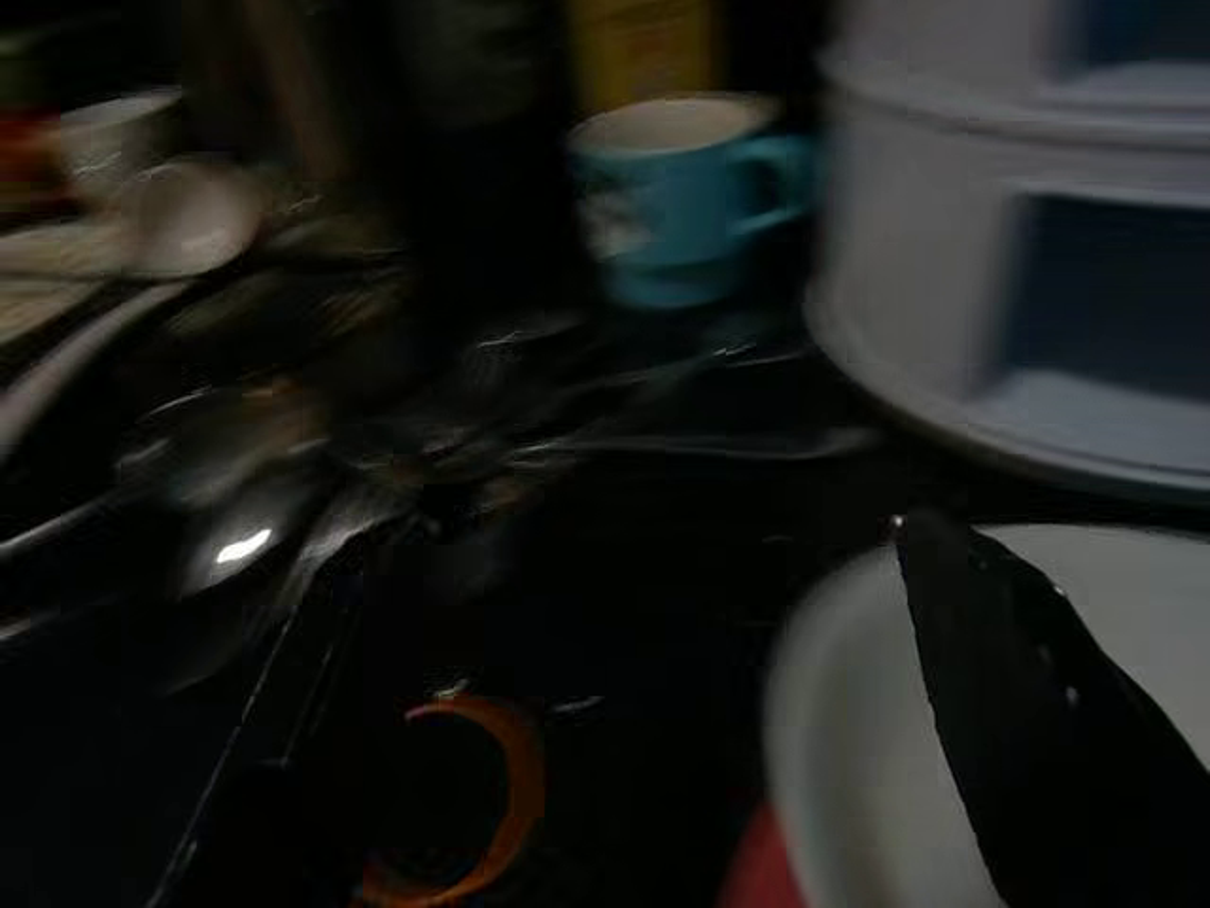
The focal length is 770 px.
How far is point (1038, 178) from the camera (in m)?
0.208
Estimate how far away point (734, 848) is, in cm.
17.5
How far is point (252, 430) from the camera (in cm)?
29.4
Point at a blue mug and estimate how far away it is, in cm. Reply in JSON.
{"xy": [670, 201], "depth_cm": 34.7}
